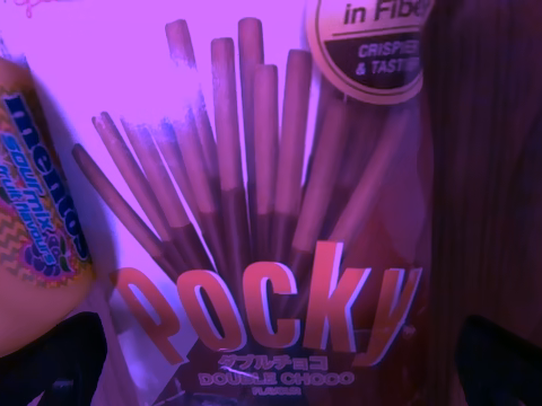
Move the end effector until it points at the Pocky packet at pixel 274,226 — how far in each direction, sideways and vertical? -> Right by 0.1 cm / up by 4.0 cm
